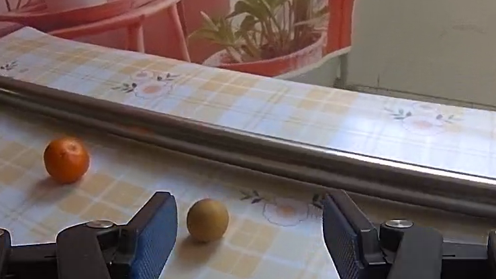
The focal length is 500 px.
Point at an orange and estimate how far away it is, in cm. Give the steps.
Position in the image: (65, 155)
Opposite edges: (52, 140), (79, 179)
Size in the image = sqrt((79 - 52)^2 + (179 - 140)^2) = 47 px
True size: about 3.6 cm
Depth = focal length * true size / size in the image = 500 * 3.6 / 47 = 38.3 cm
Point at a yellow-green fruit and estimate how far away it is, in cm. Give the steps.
Position in the image: (207, 218)
Opposite edges: (207, 198), (207, 242)
Size in the image = 242 - 198 = 44 px
True size: about 2.8 cm
Depth = focal length * true size / size in the image = 500 * 2.8 / 44 = 31.8 cm
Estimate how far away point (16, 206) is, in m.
0.342
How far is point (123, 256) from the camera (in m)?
0.093
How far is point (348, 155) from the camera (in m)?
0.341
